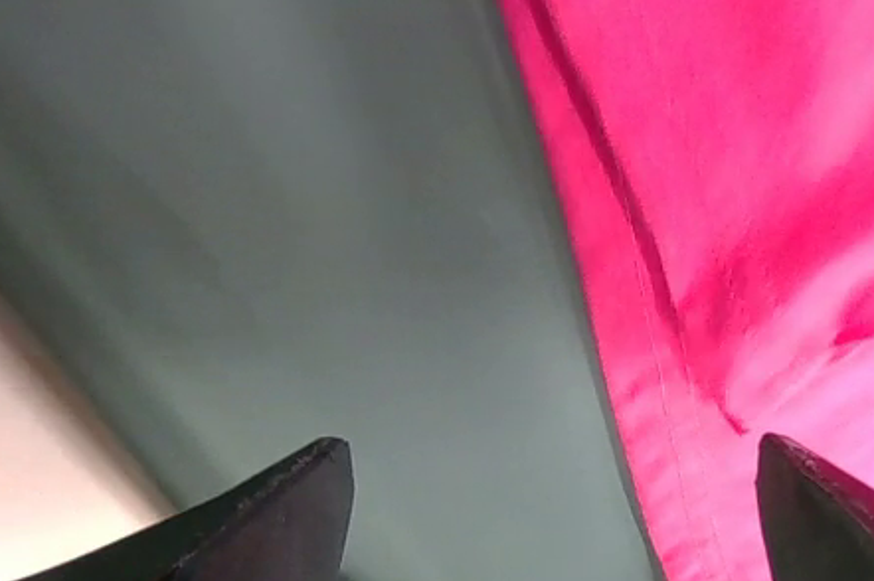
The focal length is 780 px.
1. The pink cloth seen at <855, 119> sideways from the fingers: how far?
5.8 cm to the right
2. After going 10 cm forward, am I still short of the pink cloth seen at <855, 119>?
no
